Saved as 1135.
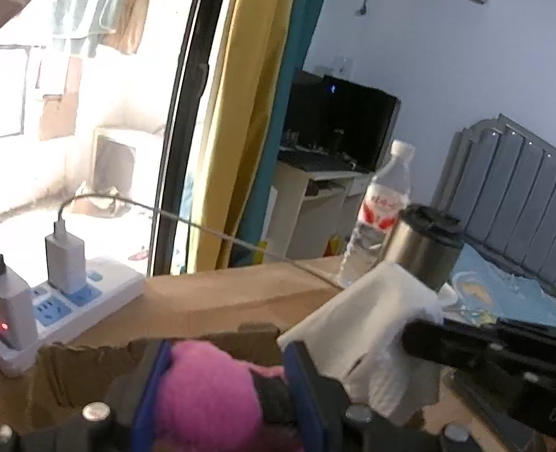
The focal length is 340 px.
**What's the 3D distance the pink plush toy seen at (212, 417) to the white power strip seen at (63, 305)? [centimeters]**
25.2

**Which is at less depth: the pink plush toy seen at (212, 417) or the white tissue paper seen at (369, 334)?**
pink plush toy

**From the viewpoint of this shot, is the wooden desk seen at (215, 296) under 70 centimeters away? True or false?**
True

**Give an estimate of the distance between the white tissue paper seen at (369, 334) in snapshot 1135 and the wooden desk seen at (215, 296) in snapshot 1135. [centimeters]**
26.5

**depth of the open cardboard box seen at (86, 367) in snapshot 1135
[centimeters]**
18.5

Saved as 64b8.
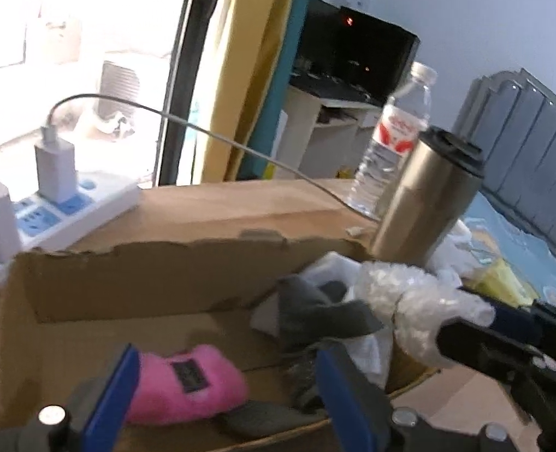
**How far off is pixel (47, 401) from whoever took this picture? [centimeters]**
14.6

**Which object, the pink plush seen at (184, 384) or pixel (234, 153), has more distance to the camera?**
pixel (234, 153)

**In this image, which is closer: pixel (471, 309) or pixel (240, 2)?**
pixel (471, 309)

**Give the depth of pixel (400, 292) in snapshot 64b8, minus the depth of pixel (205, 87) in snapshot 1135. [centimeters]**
-91.1

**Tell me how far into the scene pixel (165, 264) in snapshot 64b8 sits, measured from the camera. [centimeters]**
20.4

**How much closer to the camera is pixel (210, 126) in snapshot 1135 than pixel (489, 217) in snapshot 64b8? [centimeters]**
53.1

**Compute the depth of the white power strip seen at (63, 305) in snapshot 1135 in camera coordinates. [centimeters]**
25.9

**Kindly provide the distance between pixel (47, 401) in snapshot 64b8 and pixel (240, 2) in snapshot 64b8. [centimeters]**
87.9

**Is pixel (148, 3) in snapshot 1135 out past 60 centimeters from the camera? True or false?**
True

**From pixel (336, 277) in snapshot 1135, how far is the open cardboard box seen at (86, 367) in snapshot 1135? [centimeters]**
39.5

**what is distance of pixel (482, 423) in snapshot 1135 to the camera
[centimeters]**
29.0

